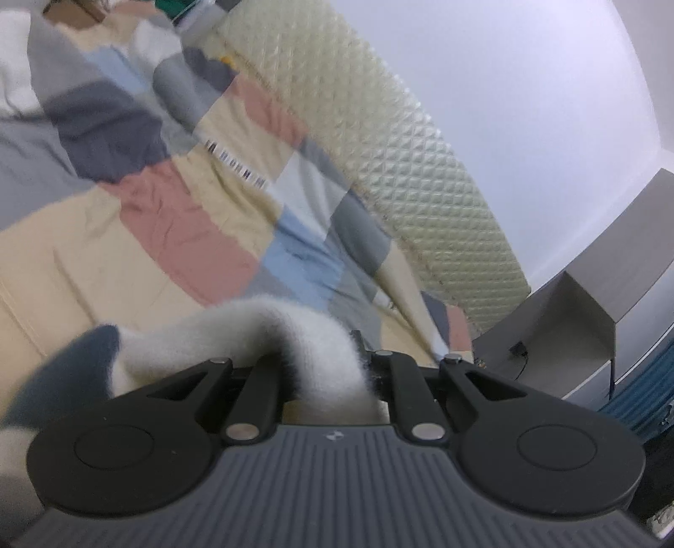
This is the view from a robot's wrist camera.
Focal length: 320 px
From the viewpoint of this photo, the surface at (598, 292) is forty-five inches away.
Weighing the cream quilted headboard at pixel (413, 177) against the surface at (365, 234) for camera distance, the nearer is the surface at (365, 234).
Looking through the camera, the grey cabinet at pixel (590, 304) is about forty-nine inches away.
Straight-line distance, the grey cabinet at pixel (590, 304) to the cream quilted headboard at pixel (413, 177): forty-six inches.
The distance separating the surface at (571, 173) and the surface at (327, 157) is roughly fifty-one inches.
